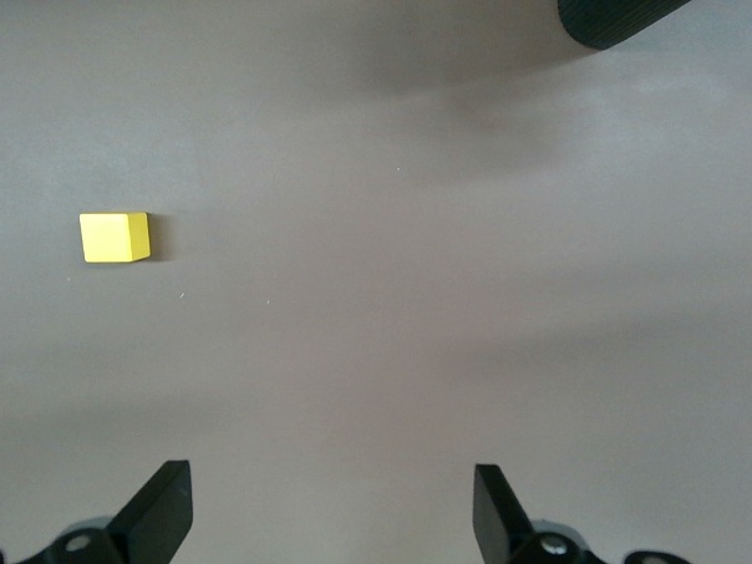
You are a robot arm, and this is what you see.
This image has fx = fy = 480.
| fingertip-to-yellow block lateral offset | Left: 0.247 m. |
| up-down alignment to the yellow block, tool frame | Up: 0.086 m. |
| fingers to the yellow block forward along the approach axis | 0.344 m. |
